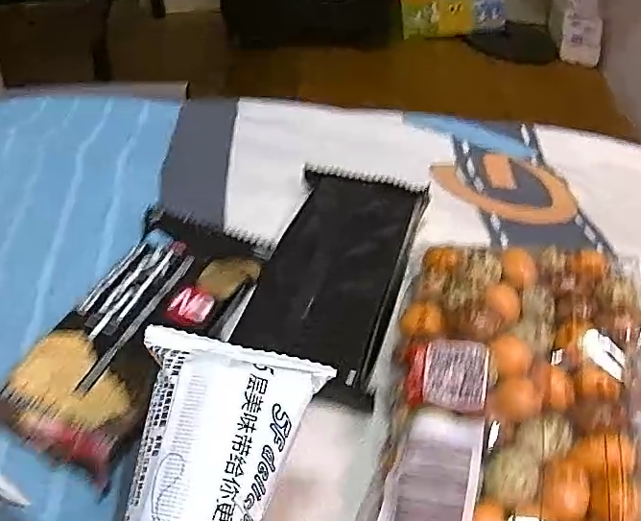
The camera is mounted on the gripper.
**Question:** Estimate, in the real 3D scene, the distance from point column 312, row 37 to point column 394, row 56. Tell me briefly.
**Answer:** approx 0.169 m

**Question:** Checking: how far is point column 394, row 56 from my camera right now? Answer in a sentence.
**Answer:** It's roughly 1.433 m from the lens.

**Question:** is point column 160, row 438 closer than 0.2 m to the camera
**Answer:** yes

**Question:** camera distance: point column 383, row 423 less than point column 312, row 37?
**Answer:** yes

**Question:** Which object, point column 121, row 491 or point column 448, row 49, has more distance to the camera? Answer in a sentence.
**Answer:** The more distant is point column 448, row 49.

**Question:** Depth to point column 468, row 323, please. Answer in a sentence.
**Answer:** Point column 468, row 323 sits about 0.236 m away.

